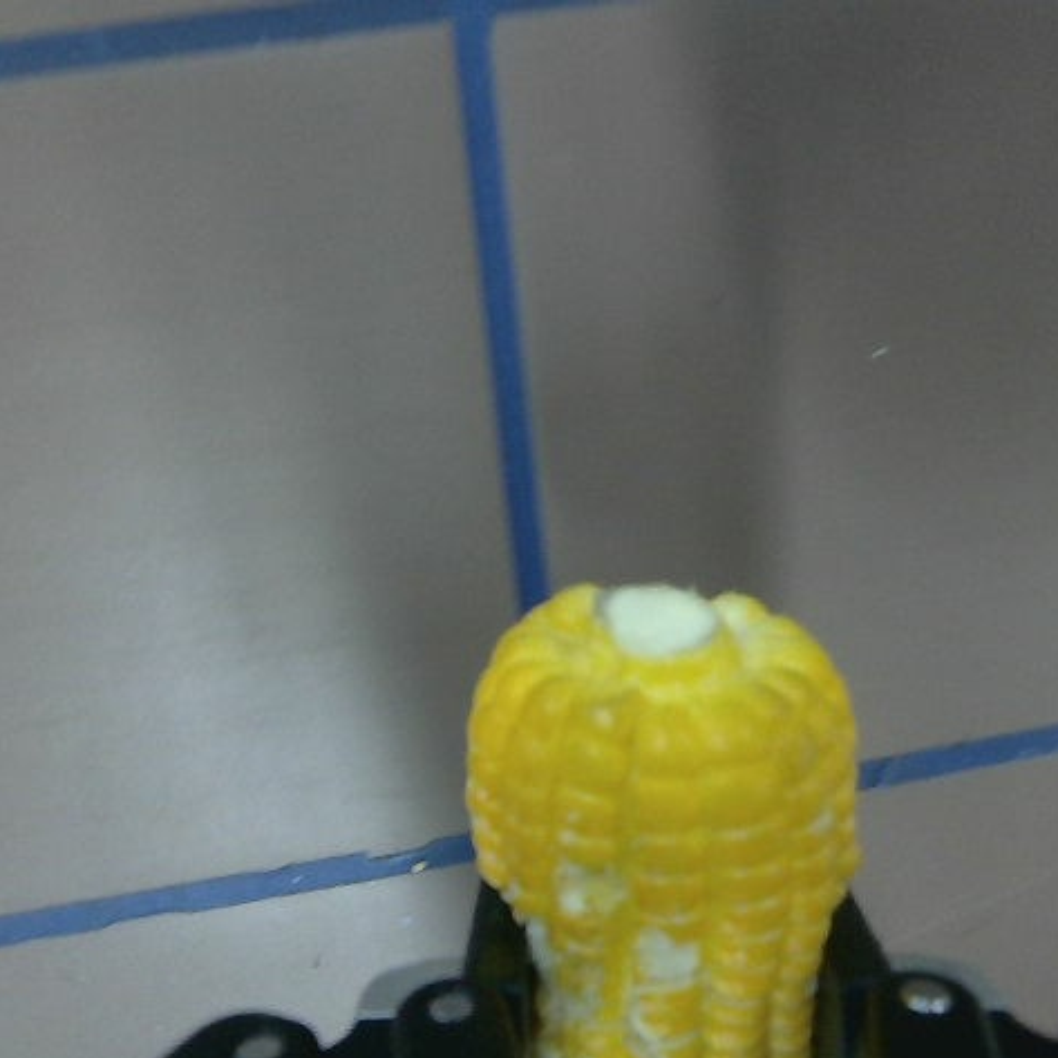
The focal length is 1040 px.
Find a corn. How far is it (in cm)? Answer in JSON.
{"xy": [665, 737], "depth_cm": 11.1}
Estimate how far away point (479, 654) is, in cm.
32.5
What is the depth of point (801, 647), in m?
0.123
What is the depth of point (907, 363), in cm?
32.1
